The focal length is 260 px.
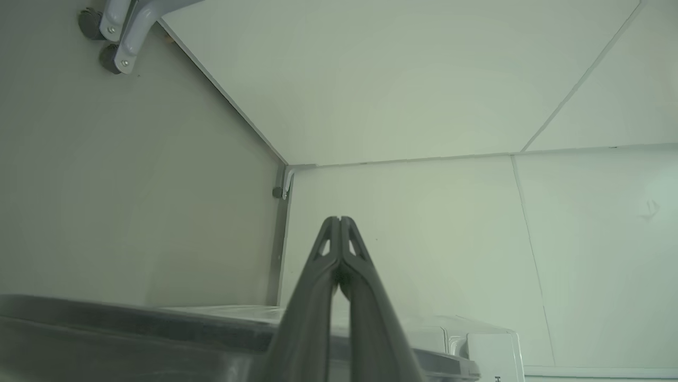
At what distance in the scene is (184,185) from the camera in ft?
2.613

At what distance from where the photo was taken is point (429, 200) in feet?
3.758

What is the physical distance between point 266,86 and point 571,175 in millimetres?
1251

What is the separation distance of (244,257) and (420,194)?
79.8 cm

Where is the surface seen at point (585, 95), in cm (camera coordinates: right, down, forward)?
(78.6, -28.1, 78.2)

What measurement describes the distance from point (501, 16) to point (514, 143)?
2.001 ft

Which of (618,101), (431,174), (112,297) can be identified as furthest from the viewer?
(431,174)

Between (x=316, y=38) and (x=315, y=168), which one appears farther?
(x=315, y=168)

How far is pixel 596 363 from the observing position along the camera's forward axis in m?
0.789

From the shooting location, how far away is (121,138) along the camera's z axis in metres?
0.624

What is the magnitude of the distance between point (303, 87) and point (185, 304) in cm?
76.6

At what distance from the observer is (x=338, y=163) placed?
4.336 ft

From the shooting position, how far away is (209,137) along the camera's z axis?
926 mm

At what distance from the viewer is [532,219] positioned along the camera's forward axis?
1010mm

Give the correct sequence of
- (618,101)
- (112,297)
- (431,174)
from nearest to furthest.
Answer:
(112,297), (618,101), (431,174)

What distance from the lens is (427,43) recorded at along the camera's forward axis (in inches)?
27.04

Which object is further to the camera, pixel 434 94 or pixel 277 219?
pixel 277 219

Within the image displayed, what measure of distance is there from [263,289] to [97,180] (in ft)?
2.610

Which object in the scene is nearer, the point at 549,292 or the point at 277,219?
the point at 549,292

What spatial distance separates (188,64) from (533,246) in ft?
4.643

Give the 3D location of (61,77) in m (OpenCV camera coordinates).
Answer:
(-0.561, -0.219, 0.496)

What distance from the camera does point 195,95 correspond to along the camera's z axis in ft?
2.882

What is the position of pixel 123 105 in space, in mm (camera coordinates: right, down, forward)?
(-539, -199, 638)
